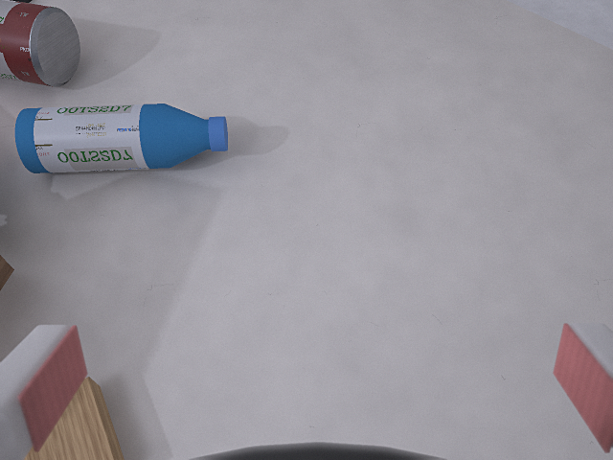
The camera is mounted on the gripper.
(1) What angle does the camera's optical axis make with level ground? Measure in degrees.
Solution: 56
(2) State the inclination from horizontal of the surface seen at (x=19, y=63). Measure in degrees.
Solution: 80
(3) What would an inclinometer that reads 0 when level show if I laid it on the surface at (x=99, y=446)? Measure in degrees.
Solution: 0
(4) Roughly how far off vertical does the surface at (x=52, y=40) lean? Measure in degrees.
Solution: 0
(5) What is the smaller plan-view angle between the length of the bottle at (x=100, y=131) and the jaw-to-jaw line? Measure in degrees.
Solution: 4
